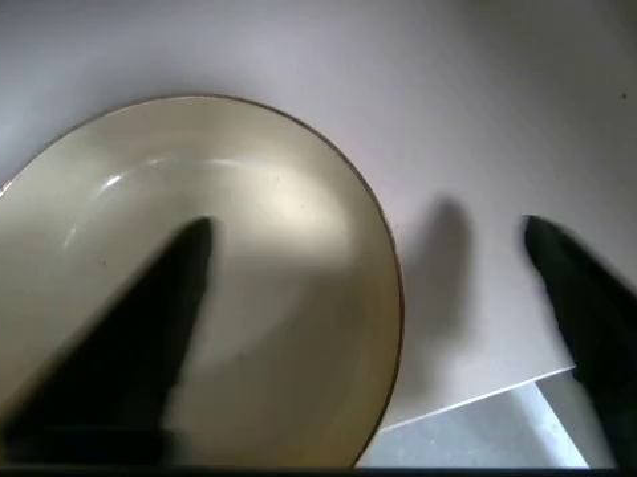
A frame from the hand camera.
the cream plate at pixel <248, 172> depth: 18 centimetres
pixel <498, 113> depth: 17 centimetres
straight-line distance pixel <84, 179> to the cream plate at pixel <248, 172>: 7 centimetres
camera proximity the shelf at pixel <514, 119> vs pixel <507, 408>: the shelf at pixel <514, 119>
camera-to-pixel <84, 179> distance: 18 centimetres
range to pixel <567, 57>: 18 centimetres
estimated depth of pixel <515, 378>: 15 centimetres
